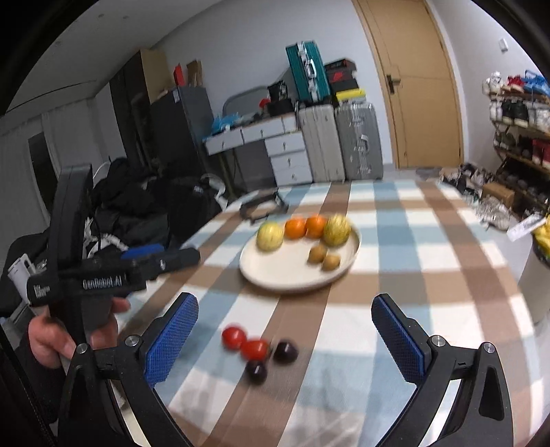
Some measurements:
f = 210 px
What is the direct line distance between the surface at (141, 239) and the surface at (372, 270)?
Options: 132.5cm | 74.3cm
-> 74.3cm
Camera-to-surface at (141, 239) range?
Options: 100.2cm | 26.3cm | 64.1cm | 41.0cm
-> 64.1cm
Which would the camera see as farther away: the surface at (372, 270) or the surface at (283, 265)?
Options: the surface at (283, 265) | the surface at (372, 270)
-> the surface at (283, 265)
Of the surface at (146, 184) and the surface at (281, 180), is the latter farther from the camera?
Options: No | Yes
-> Yes
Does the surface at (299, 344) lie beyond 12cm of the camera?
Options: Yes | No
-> Yes
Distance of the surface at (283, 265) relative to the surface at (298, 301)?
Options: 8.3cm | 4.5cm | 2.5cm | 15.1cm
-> 8.3cm
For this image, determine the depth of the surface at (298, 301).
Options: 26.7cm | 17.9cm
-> 26.7cm
